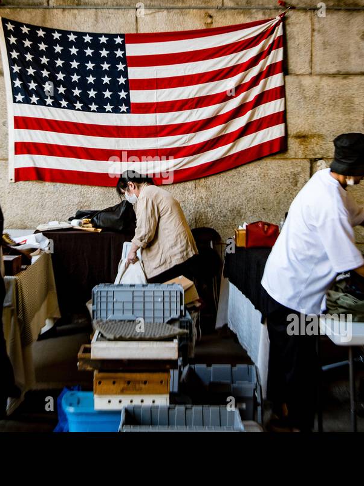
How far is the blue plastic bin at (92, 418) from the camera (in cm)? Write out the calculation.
Edges: (62, 412), (121, 412)
Physical size ~ 37.4 cm
Apparent size = 121 - 62 = 59 px
Focal length ~ 420 px
Depth = focal length * physical size / apparent size = 420 * 37.4 / 59 = 266.2 cm
